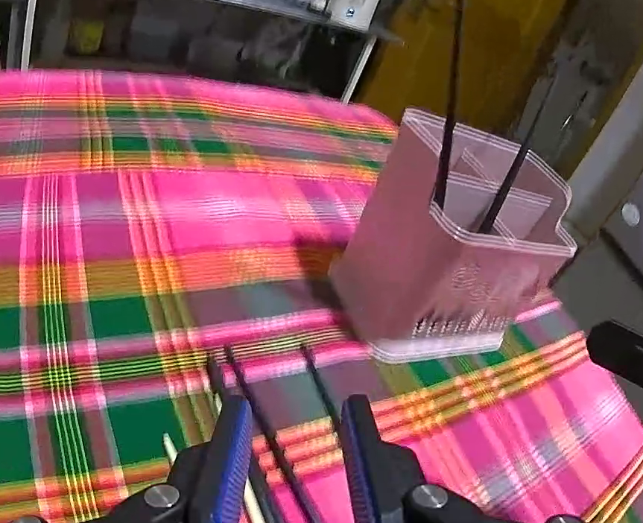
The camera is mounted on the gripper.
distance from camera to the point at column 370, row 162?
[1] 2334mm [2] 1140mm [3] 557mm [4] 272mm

[3] 557mm

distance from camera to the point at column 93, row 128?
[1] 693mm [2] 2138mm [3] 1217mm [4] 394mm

[4] 394mm

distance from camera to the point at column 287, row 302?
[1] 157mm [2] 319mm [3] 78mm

[2] 319mm

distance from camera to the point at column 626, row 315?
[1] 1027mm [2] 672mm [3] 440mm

[1] 1027mm

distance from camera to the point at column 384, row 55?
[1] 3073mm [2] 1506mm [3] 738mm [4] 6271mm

[2] 1506mm

